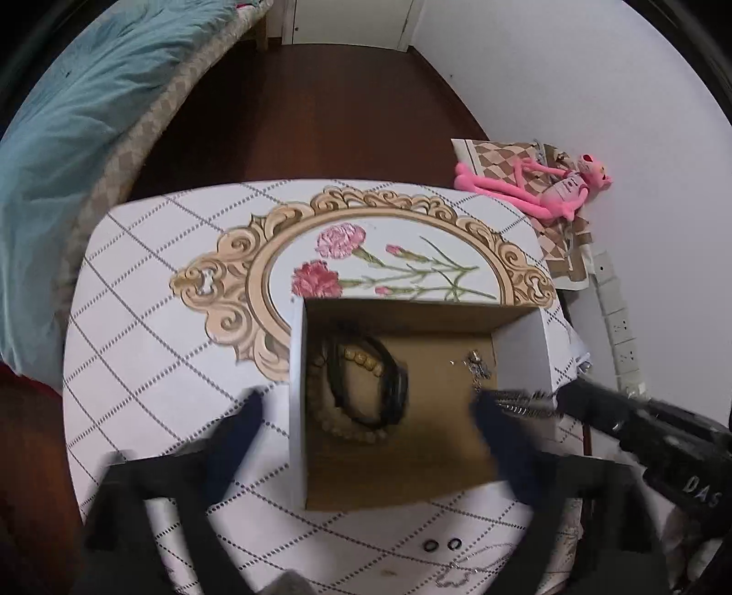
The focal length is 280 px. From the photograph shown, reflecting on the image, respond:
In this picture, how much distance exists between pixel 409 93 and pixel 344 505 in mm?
1675

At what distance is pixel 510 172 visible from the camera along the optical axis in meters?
0.691

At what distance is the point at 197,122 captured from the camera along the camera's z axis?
0.858 meters

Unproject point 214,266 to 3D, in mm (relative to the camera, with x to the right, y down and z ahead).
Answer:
(-137, -40, 223)

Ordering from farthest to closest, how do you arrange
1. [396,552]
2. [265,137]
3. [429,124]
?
[429,124], [265,137], [396,552]

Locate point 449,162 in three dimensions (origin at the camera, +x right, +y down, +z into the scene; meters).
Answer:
(0.338, -0.615, 1.013)

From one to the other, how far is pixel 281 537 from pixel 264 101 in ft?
4.763

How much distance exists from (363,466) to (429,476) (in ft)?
0.169

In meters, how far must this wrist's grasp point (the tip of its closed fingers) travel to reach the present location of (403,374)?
0.090

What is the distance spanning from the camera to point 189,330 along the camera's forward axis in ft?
0.659

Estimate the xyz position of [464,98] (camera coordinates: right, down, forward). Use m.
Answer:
(0.494, -1.091, 1.074)

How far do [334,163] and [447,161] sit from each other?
1.553 ft

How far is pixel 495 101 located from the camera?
0.875m

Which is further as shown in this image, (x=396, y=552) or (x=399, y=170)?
(x=399, y=170)

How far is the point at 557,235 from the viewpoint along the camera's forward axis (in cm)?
66.9

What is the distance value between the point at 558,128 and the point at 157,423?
1.158 metres

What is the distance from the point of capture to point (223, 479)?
7.4 cm

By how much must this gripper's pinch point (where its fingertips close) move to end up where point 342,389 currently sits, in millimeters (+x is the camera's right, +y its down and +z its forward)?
(-19, 24, 73)

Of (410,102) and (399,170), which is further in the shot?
(410,102)

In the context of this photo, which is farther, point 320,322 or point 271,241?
point 271,241

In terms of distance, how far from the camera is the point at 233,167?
0.807 metres

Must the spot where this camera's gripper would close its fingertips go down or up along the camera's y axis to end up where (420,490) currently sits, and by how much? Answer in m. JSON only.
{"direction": "down", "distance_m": 0.074}

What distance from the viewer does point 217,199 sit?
24.5 centimetres

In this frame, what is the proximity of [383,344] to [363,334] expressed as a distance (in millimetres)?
17

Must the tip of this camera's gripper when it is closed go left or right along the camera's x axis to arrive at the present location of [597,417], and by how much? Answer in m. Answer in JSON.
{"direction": "right", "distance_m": 0.105}

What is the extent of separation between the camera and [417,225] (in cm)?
27.7

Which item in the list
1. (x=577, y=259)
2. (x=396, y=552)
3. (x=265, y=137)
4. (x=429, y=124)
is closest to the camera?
(x=396, y=552)
